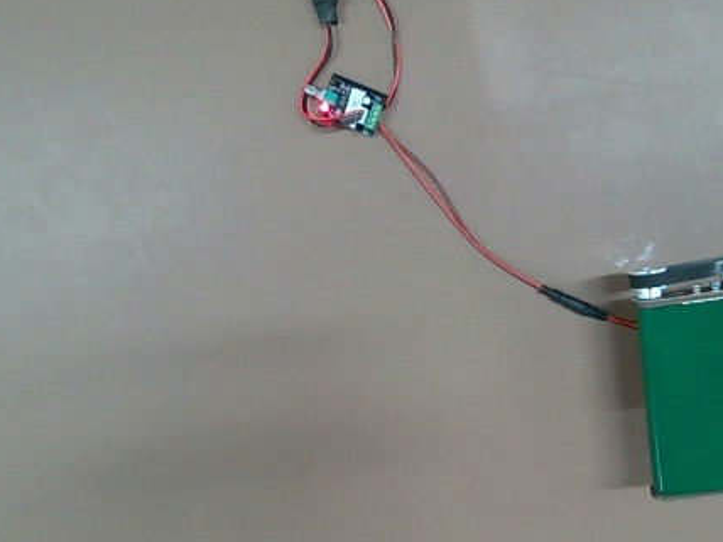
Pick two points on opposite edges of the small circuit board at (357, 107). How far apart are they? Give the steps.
Real size: about 5.0 cm
Edges: (324, 92), (380, 117)
Apparent size = sqrt((380 - 324)^2 + (117 - 92)^2) = 61 px
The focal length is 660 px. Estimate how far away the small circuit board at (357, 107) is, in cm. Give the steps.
Depth = focal length * real size / apparent size = 660 * 5.0 / 61 = 54.1 cm
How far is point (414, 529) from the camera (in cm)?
59.9
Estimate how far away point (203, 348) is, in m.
0.583
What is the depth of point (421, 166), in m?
0.541
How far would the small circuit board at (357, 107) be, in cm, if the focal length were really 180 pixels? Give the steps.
Depth = focal length * real size / apparent size = 180 * 5.0 / 61 = 14.8 cm
